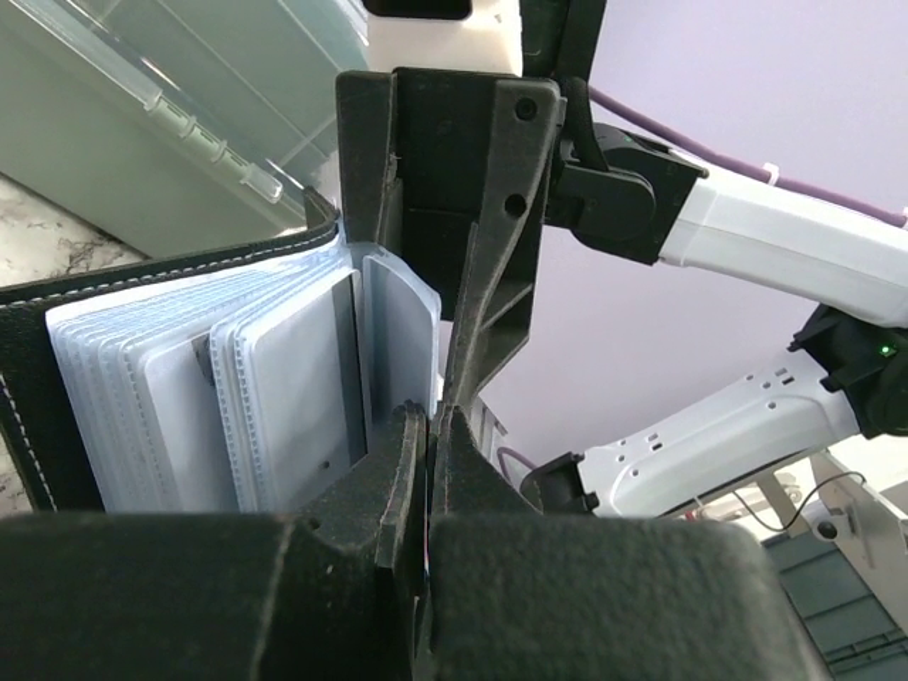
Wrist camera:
What distance lies between the card holder at 39,426 and the tips of the gripper?
A: 91 mm B: 157 mm C: 53 mm
A

